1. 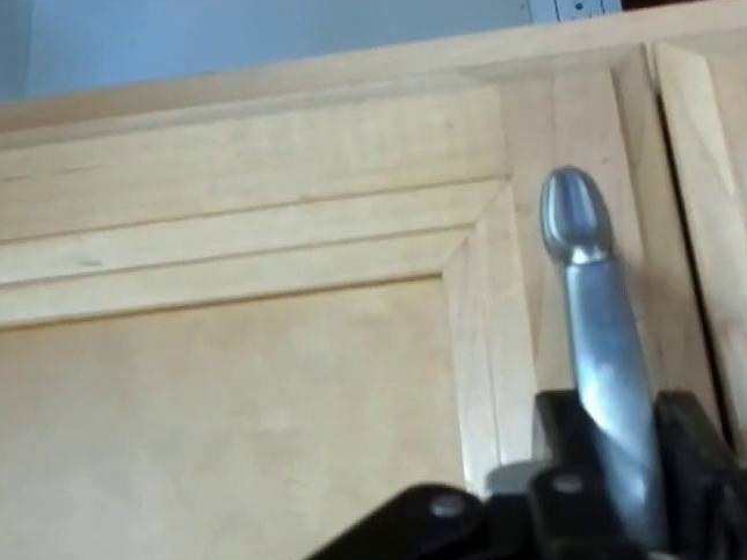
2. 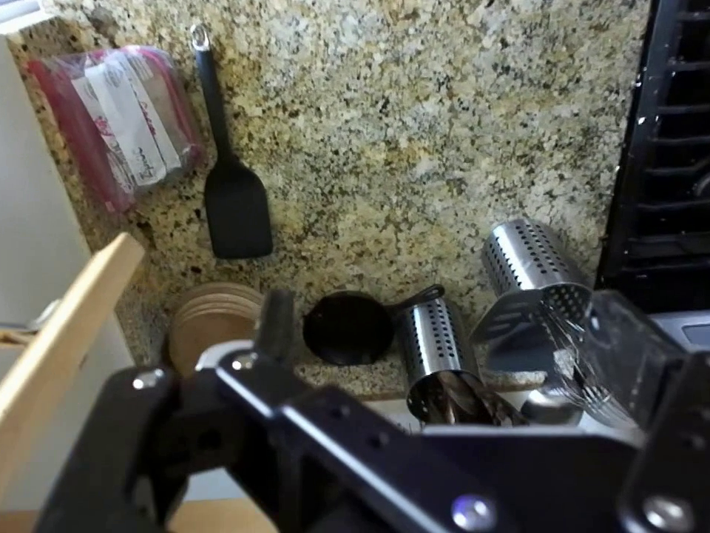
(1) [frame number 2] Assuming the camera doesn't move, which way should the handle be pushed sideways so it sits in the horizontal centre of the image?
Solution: right
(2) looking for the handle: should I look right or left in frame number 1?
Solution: right
